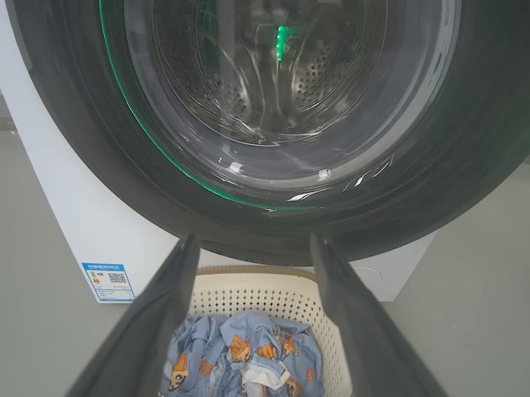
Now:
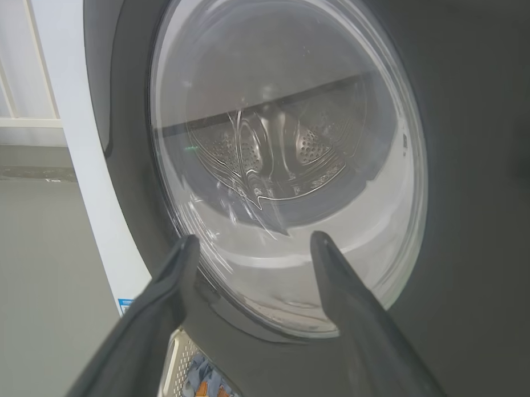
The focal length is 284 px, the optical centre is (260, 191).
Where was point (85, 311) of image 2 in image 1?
[52, 275]
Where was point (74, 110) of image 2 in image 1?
out of view
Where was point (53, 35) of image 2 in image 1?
out of view
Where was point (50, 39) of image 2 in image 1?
out of view
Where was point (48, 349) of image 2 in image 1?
[9, 318]
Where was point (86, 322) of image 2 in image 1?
[53, 288]
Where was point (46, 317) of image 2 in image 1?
[8, 283]
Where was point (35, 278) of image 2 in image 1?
out of view
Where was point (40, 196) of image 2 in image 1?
[4, 150]
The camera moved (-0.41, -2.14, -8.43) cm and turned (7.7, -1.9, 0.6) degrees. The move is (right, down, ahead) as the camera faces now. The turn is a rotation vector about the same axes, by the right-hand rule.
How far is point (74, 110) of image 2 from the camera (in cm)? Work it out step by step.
Same point in image 1: out of view, so can't triangulate
Depth ≈ 35.8 cm
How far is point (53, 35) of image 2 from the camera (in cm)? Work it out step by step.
Same point in image 1: out of view, so can't triangulate
Depth ≈ 31.5 cm
